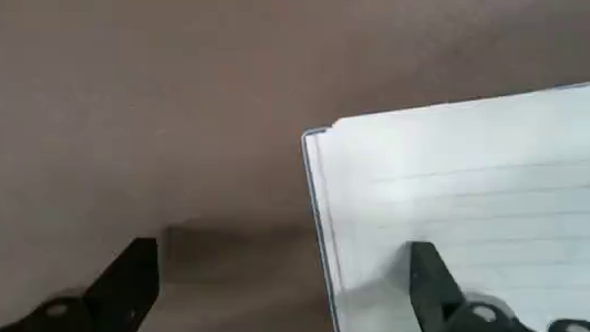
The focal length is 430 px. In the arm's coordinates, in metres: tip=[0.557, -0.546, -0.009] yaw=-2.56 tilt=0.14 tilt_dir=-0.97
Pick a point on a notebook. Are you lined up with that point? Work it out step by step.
Notebook: pixel (531, 189)
Spot straight below the gripper: (285, 246)
Offset right in the picture ≈ 0.081 m
Offset up in the picture ≈ 0.023 m
Picture right, in the arm's axes = (cos(yaw), sin(yaw)) = (cos(-2.56), sin(-2.56)) = (-0.836, -0.549)
Picture up, in the arm's axes = (-sin(yaw), cos(yaw)) = (0.549, -0.836)
Move = offset right · picture right + offset up · picture up = 0.081 · (-0.836, -0.549) + 0.023 · (0.549, -0.836) = (-0.055, -0.064) m
Goal = tip + move = (0.557, -0.546) + (-0.055, -0.064) = (0.502, -0.610) m
Length of the move = √((-0.055)² + (-0.064)²) = 0.084 m
Lined up (within 0.02 m)? 0.084 ≥ 0.02, so no
